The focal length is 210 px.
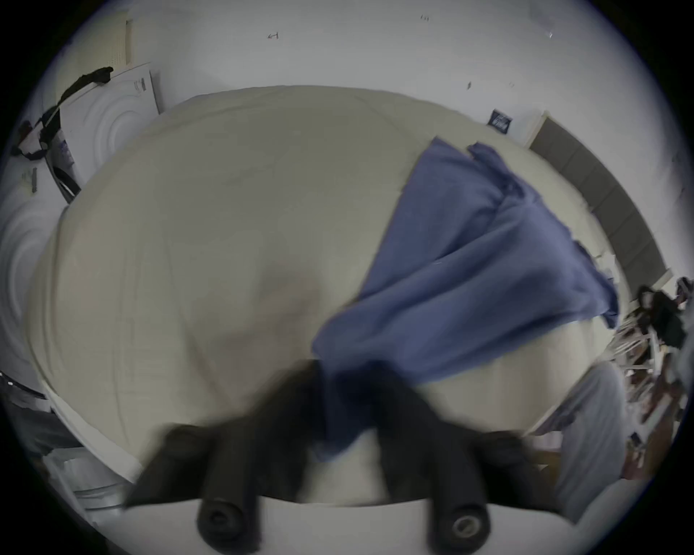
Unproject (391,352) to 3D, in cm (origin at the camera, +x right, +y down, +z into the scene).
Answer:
(2.7, 4.6, 12.2)

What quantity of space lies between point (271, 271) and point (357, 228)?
0.084 m

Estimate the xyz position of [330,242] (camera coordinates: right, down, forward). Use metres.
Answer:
(-0.014, -0.030, 0.169)

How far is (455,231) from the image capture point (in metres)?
0.182

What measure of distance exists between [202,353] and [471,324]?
0.199 meters

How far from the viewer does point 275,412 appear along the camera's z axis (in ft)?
0.207

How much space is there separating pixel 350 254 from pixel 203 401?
156 millimetres

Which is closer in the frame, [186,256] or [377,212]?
[186,256]

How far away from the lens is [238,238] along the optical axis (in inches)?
6.30

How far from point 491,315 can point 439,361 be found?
62 millimetres

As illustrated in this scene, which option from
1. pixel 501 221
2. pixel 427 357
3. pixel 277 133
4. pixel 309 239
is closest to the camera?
pixel 427 357

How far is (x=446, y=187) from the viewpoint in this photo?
226mm

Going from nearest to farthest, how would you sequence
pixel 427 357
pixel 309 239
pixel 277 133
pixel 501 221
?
pixel 427 357
pixel 309 239
pixel 501 221
pixel 277 133

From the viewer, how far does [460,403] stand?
4.90 inches

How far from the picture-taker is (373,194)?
8.17 inches

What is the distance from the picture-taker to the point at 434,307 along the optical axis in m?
0.136

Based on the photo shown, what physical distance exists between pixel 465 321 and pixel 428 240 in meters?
0.081

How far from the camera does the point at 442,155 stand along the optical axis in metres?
0.271

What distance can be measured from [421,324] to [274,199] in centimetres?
17.3

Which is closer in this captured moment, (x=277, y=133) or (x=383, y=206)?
(x=383, y=206)

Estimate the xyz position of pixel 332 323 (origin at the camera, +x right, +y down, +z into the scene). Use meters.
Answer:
(-0.010, 0.030, 0.134)

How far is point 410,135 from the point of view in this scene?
323 millimetres

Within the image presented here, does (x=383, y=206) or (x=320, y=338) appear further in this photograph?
(x=383, y=206)
